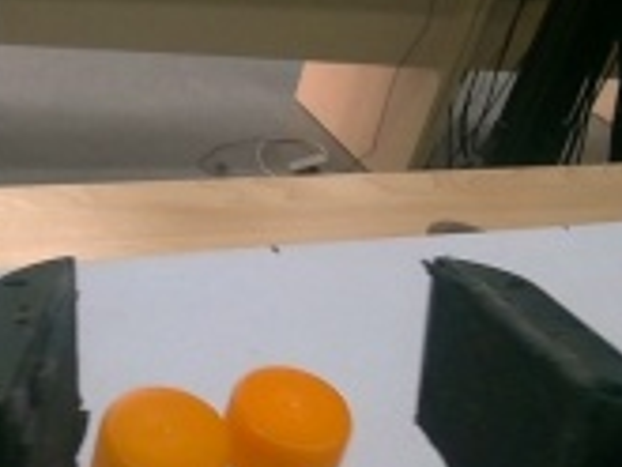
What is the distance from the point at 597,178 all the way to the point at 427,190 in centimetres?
16.0

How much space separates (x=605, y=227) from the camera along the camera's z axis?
0.532 meters

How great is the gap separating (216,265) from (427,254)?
12.2cm

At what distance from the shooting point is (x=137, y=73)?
2.376 meters

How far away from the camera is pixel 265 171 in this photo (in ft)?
6.697

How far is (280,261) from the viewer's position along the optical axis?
0.401 metres

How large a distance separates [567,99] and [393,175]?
1.104 m

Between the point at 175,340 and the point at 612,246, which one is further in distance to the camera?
the point at 612,246

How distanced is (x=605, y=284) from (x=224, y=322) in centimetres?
22.6

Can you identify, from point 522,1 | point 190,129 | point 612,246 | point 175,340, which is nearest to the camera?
point 175,340

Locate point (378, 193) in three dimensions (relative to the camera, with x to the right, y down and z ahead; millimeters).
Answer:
(40, -24, 539)

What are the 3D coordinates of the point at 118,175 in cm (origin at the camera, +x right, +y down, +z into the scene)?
(-43.8, -13.3, 183.2)

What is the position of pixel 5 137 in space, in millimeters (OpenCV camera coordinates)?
(-715, -228, 1857)

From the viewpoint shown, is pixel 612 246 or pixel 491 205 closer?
pixel 612 246

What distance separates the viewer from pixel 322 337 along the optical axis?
360 mm

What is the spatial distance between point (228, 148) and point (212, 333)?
1.792m

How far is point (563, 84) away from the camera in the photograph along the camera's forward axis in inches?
61.47

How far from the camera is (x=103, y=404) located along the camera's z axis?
286 millimetres

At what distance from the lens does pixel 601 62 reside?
1561 mm

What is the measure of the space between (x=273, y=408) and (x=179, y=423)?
0.055 ft

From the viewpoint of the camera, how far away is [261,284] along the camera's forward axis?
0.380 metres

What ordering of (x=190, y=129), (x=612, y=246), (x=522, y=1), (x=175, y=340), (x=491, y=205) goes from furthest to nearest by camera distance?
(x=190, y=129) > (x=522, y=1) > (x=491, y=205) > (x=612, y=246) > (x=175, y=340)
